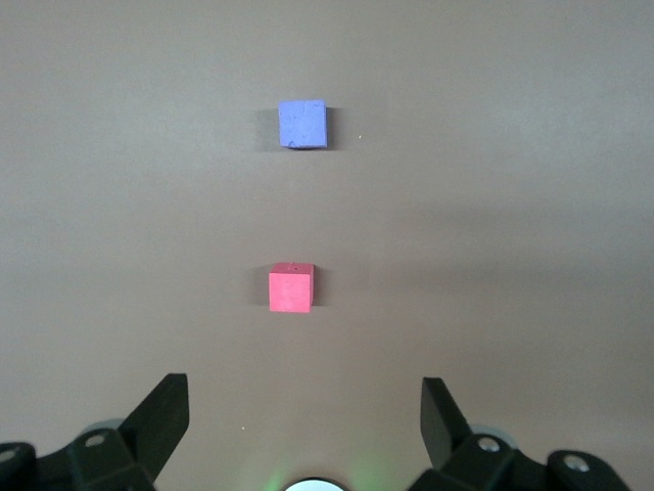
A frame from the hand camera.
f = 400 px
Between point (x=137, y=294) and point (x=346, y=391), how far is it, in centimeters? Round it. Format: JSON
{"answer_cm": 38}
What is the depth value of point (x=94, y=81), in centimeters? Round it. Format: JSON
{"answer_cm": 58}
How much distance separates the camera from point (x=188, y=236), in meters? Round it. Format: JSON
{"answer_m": 0.62}
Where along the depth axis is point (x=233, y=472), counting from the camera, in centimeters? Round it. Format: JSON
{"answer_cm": 71}
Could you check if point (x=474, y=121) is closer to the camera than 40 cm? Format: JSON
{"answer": false}
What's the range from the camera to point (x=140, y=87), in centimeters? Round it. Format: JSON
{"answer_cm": 58}
